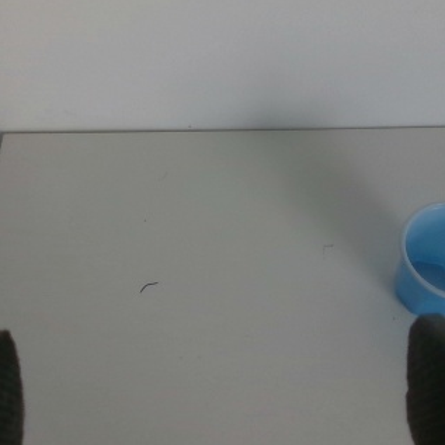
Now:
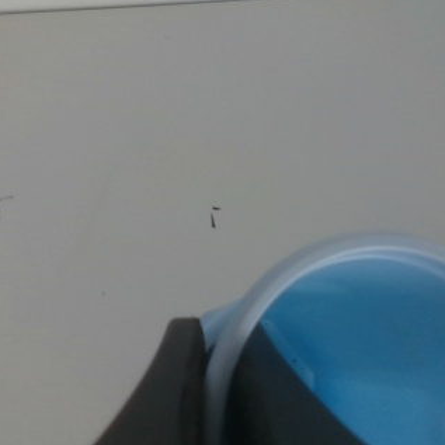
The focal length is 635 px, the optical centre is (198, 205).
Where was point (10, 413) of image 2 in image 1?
[341, 374]
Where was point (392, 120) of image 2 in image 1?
out of view
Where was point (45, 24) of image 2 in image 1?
[360, 129]
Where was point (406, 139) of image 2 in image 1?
out of view
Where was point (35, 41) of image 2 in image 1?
[354, 140]
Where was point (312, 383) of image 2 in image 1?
on the gripper
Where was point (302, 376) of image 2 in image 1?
on the gripper
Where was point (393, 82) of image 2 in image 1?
out of view
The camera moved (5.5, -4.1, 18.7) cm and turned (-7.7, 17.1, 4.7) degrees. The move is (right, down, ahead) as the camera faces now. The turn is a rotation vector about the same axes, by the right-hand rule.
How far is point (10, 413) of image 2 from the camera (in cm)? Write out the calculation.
Match in image 1: (341, 374)
Lens distortion: small
Without the rotation = (341, 374) rotated by (7.7, -17.1, -4.7) degrees = (157, 278)
Parallax in x = 157 - 10 = 147 px
Pixels from centre = 157 - 198 = -41 px
Depth = (focal length · move right - pixels from centre · move ahead) / parallax = (635 · 5.5 - (-41) · 18.7) / 147 = (3492.5 - (-766.7)) / 147 = 4259.2 / 147 = 29.0 cm
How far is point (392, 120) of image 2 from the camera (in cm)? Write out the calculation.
Match in image 1: out of view, so can't triangulate
Depth ≈ 40.5 cm
